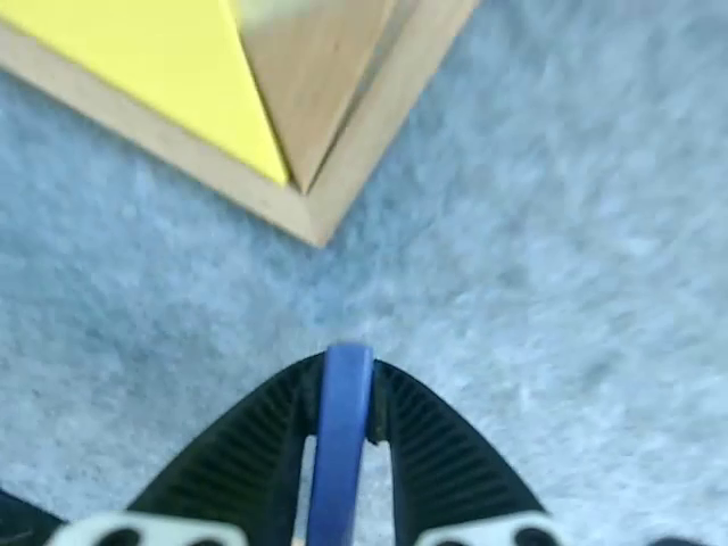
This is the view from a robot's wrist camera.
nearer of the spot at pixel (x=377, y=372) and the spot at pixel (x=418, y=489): the spot at pixel (x=418, y=489)
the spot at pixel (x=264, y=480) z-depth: 9 cm
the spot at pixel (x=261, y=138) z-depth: 11 cm
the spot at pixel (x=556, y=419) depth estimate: 15 cm
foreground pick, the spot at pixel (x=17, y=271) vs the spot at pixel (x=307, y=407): the spot at pixel (x=307, y=407)
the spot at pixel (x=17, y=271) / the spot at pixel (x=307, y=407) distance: 9 cm
